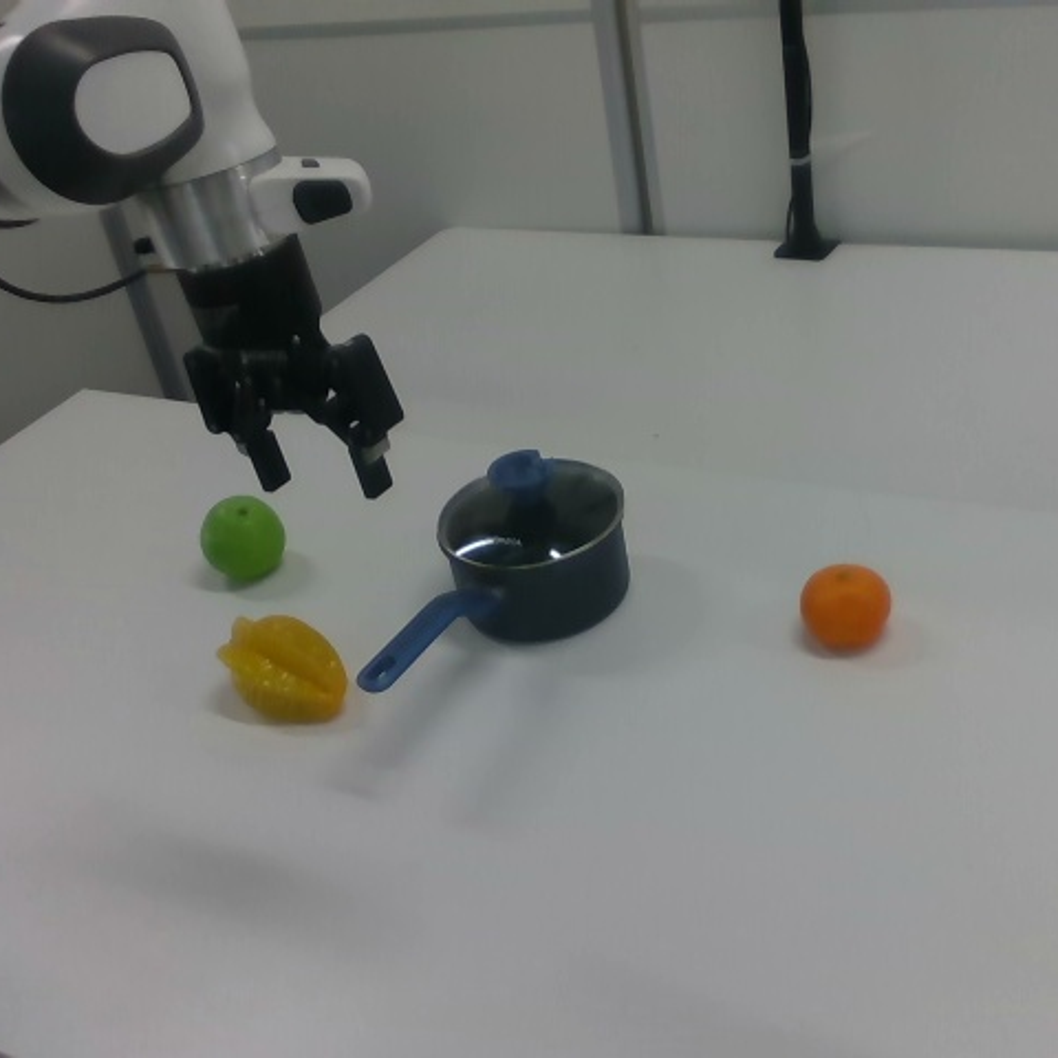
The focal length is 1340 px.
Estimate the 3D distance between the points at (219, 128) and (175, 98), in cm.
4.9
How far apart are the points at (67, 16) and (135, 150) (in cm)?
7.1
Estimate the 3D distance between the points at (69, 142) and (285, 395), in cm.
21.3
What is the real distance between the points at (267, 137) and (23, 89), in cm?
15.7
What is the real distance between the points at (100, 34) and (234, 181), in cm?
10.9
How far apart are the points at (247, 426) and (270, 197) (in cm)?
16.8
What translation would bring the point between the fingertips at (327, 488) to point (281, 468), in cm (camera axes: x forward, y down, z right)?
2.2, -1.4, -3.6
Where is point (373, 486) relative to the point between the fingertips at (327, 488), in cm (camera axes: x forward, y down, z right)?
-3.5, 0.0, 3.7
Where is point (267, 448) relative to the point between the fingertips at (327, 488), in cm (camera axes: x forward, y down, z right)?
1.2, -2.7, -4.2
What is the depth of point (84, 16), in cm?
67.0
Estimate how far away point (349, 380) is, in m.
0.80
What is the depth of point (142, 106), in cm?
67.6
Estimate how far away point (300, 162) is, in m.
0.79
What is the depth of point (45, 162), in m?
0.65
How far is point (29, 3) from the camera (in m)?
0.67
